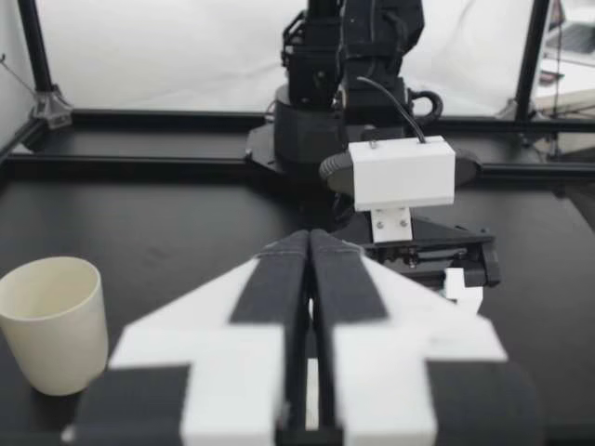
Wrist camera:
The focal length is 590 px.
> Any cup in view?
Yes
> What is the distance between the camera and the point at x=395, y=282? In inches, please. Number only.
3.3
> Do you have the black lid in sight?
No
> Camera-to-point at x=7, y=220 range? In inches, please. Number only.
25.2
